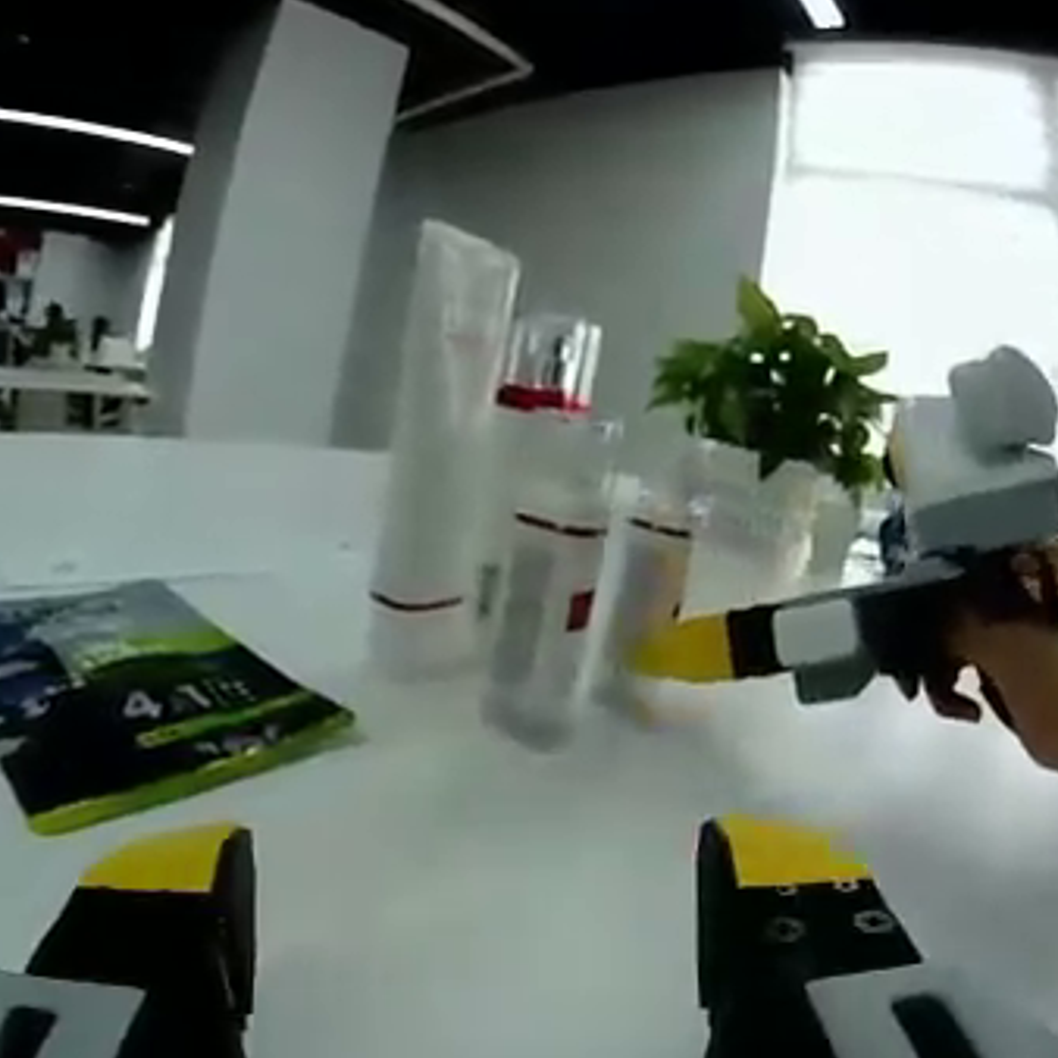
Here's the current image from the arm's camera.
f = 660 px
Prompt: Moving straight from the camera at a steady speed, which of the tall white tube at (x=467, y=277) or the potted plant would be reached sooner?
Response: the tall white tube

Prompt: Suppose the tall white tube is pushed on its left side, camera view. Does it slide toward the potted plant?
Response: yes

Prompt: Moving leftward in the image from the potted plant, is the gripper heading toward or away from the green packet at (x=120, y=705)?
Response: toward

Prompt: Were the tall white tube and the green packet at (x=120, y=705) swapped, would the camera then see the tall white tube to the left or right of the green packet at (x=120, y=705)?
Response: left

Prompt: Suppose the image is a map with north at the bottom. Is the green packet at (x=120, y=705) north of the potted plant?
Response: yes

